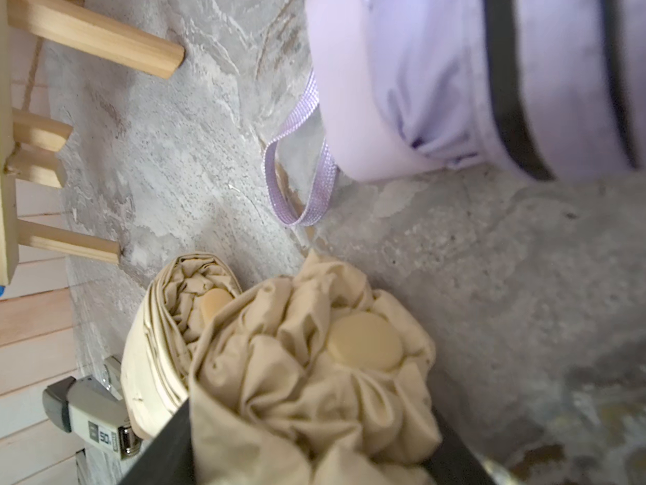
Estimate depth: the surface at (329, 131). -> Approximately 81 mm.
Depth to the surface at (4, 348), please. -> Approximately 526 mm.
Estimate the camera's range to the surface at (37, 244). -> Approximately 257 mm.
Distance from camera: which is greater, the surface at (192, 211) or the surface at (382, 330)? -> The surface at (192, 211).
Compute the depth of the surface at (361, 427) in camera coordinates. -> Approximately 67 mm.
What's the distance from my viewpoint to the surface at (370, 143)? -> Approximately 74 mm.
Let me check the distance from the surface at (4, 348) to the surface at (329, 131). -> Approximately 686 mm.
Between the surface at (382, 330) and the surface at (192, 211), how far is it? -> Approximately 151 mm.
